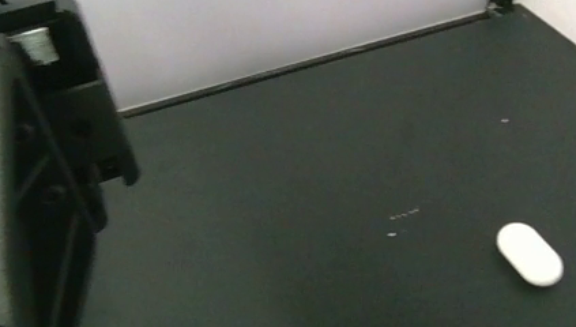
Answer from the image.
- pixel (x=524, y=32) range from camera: 0.816 m
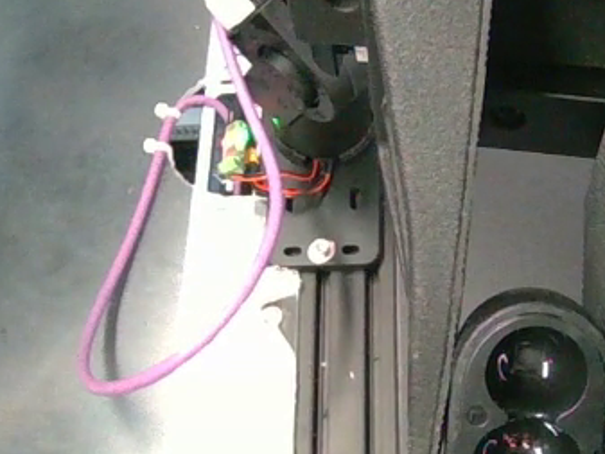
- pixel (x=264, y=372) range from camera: 0.463 m
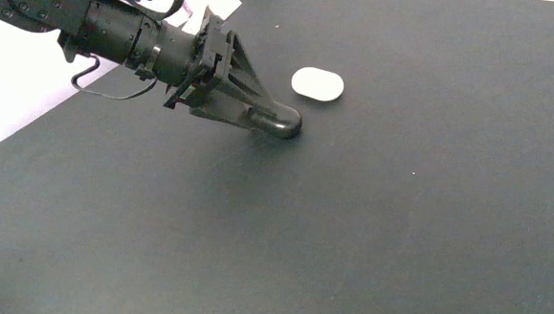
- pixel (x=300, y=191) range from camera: 0.400 m
